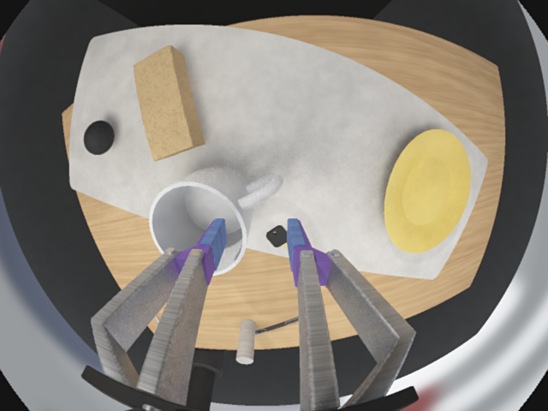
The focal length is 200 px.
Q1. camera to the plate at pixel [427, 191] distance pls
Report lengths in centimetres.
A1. 20.9 cm

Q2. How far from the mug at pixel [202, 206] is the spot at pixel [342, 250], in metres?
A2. 0.180 m

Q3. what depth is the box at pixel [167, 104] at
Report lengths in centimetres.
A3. 14.6 cm

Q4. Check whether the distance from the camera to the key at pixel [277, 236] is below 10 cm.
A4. no

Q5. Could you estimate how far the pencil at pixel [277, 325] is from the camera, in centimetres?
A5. 28.7 cm

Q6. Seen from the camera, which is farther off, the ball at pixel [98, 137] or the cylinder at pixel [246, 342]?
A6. the cylinder

